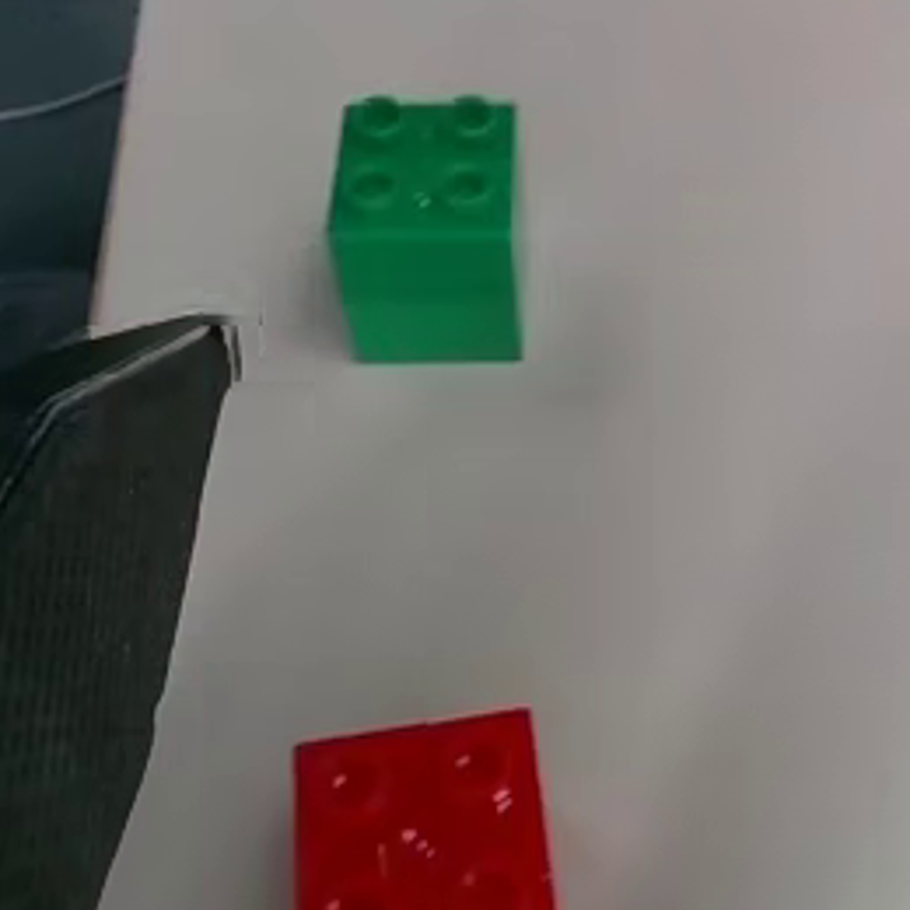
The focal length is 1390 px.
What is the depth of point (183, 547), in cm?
9.0
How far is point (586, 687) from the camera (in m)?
0.214
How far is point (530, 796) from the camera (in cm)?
17.0
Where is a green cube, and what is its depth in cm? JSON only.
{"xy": [421, 218], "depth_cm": 22.5}
